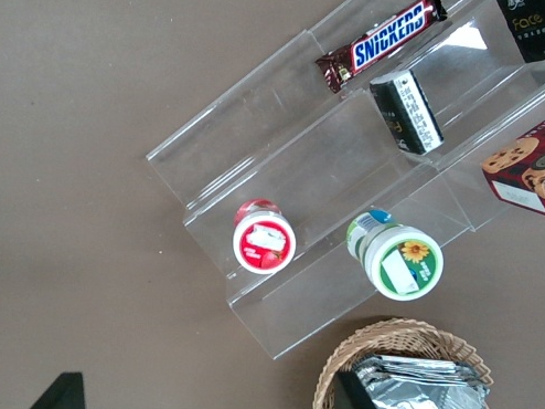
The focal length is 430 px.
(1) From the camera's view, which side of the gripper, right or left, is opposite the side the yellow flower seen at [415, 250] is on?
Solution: left
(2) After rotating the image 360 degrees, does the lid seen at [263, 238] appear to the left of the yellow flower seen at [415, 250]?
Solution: yes
